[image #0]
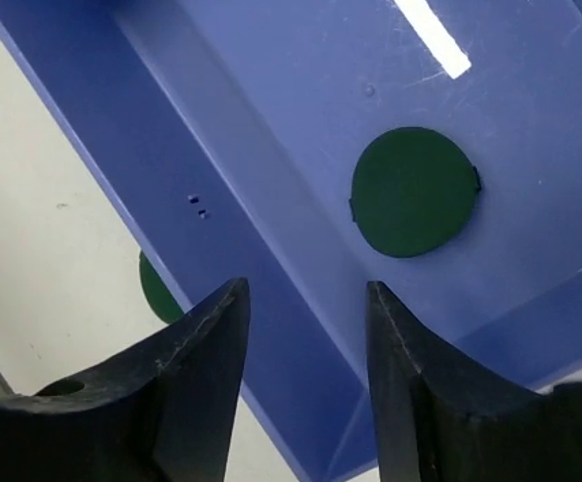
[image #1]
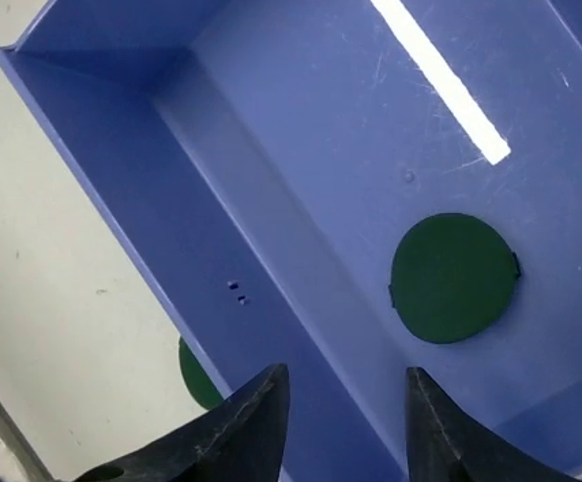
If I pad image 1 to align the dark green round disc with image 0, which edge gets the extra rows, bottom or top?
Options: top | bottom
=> bottom
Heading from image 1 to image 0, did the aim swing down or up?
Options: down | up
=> down
